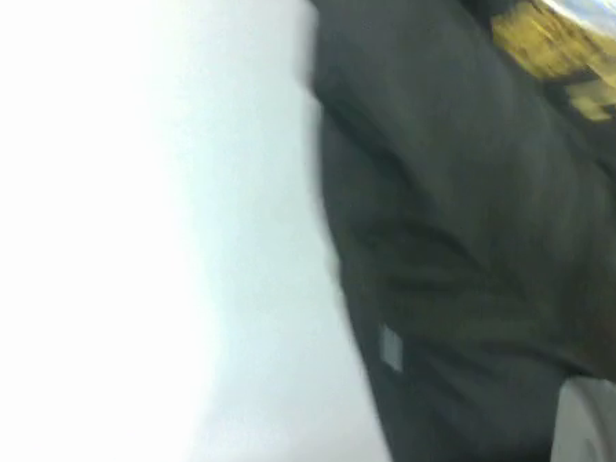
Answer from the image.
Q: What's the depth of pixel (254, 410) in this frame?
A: approximately 0.792 m
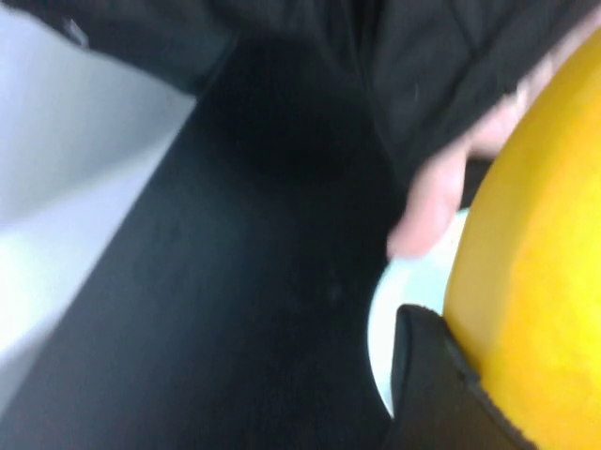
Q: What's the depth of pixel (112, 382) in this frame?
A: approximately 0.511 m
